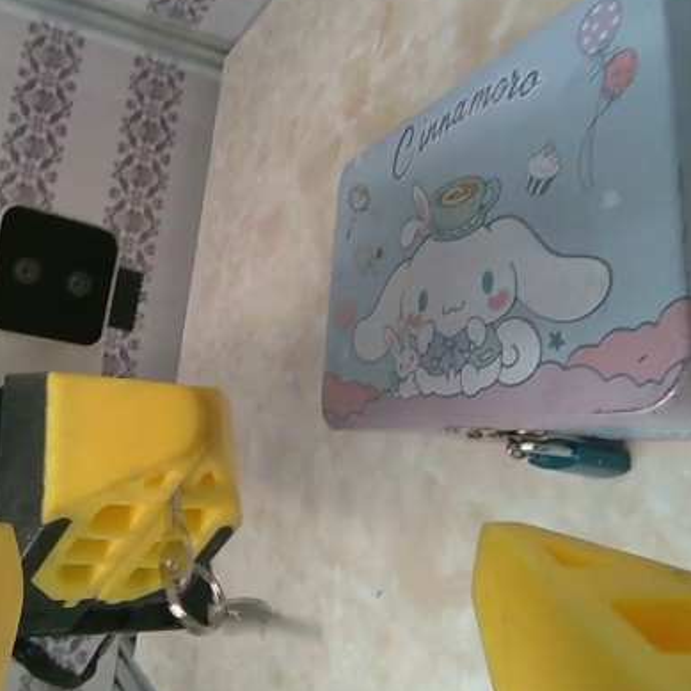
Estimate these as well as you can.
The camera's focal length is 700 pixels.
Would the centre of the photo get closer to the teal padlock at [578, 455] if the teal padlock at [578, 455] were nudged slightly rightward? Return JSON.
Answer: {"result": "no"}
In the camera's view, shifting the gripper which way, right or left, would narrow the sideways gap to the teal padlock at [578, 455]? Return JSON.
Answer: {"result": "right"}
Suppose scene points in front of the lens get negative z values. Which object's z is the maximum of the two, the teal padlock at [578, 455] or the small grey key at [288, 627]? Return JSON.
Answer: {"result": "the teal padlock"}
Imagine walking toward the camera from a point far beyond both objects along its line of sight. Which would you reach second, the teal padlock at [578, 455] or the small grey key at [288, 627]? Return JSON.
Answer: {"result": "the teal padlock"}
